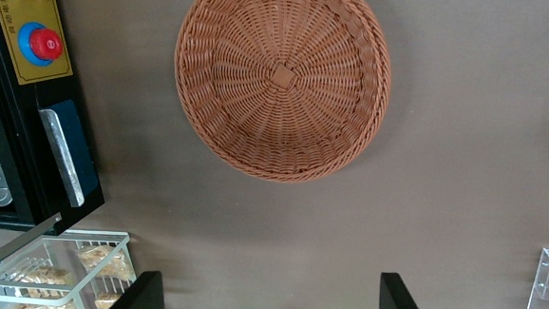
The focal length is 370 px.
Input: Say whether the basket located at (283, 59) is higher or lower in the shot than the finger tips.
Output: Higher.
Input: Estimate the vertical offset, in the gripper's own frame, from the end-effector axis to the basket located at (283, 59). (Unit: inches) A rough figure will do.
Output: Up: 5 inches.
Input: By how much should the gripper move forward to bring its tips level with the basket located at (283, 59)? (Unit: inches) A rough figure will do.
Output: 15 inches.
